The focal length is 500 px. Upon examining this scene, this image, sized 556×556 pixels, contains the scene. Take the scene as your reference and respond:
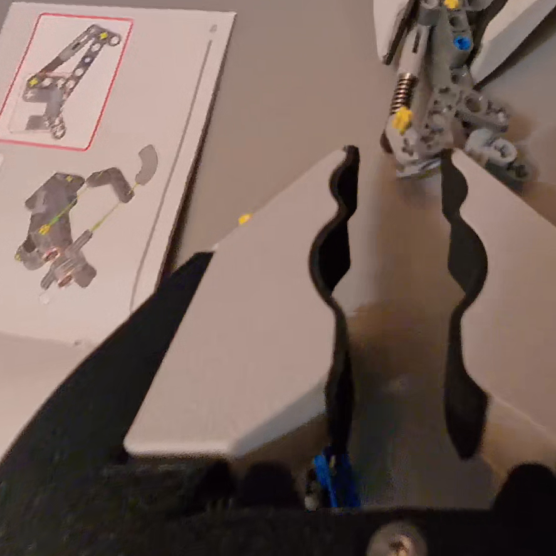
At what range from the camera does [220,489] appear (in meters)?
0.070

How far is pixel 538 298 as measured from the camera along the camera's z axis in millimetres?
78

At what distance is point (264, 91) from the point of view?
19.4 cm

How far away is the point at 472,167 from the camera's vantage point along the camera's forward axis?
4.38 inches

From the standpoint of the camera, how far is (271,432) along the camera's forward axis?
71mm

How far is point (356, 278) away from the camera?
0.567 ft

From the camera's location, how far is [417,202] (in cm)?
16.7

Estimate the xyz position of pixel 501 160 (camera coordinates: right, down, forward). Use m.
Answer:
(0.067, -0.035, 0.136)

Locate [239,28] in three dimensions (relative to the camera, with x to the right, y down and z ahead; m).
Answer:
(-0.014, -0.101, 0.200)

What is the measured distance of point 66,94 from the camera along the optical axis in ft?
0.728

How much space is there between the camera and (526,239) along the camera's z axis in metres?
0.090

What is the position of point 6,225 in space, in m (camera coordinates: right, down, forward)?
(-0.095, -0.023, 0.217)
